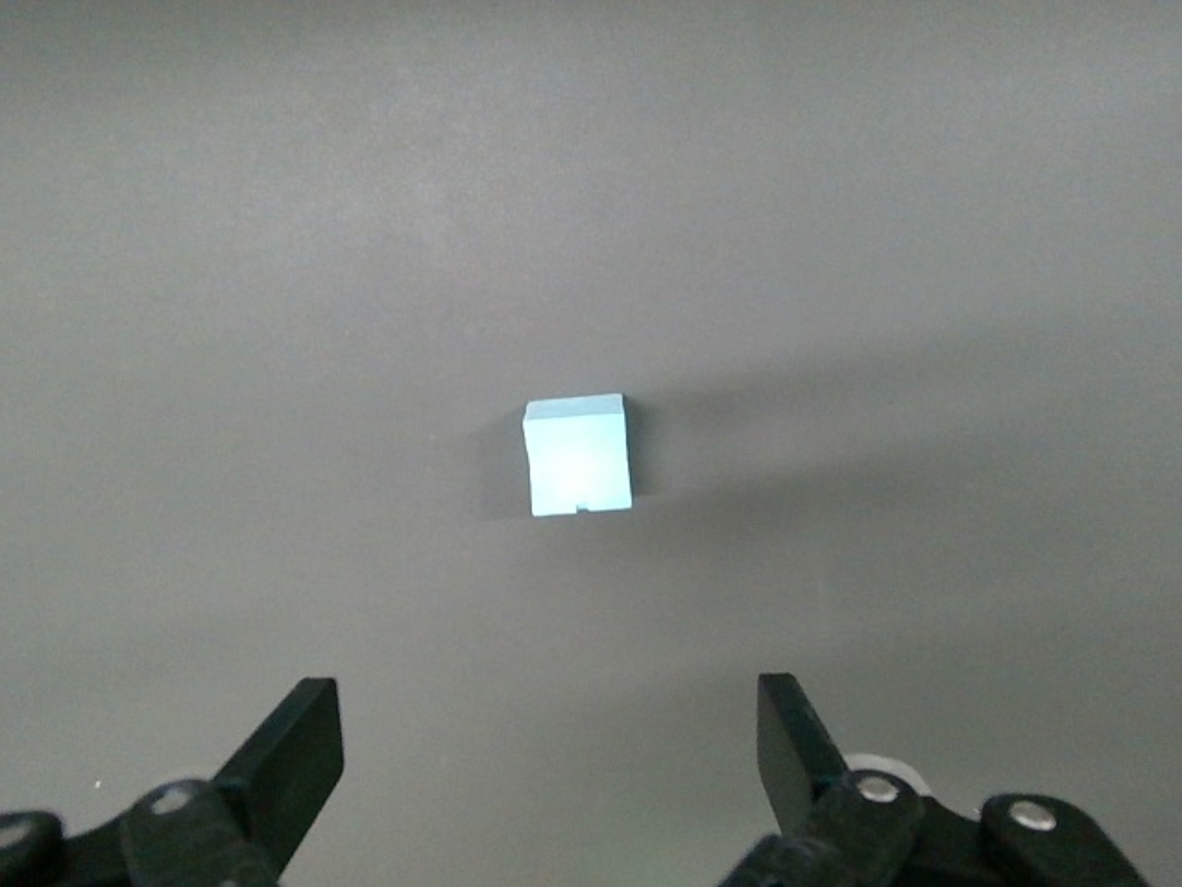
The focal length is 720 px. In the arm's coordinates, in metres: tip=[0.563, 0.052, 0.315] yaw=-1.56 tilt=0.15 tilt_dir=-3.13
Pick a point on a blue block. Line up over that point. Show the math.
Blue block: at (577, 435)
Going straight down, the gripper lands at: (578, 453)
Offset right in the image: about -0.001 m
Offset up in the image: about 0.011 m
Image right, in the arm's axes = (cos(yaw), sin(yaw)) = (cos(-1.56), sin(-1.56)) = (0.011, -1.000)
Image up, in the arm's axes = (-sin(yaw), cos(yaw)) = (1.000, 0.011)
Move = offset right * image right + offset up * image up = -0.001 * (0.011, -1.000) + 0.011 * (1.000, 0.011) = (0.011, 0.001) m
New position = tip + move = (0.563, 0.052) + (0.011, 0.001) = (0.574, 0.053) m
Distance to move = sqrt(0.011^2 + 0.001^2) = 0.011 m
Lined up to begin with (within 0.02 m)? 0.011 < 0.02, so yes
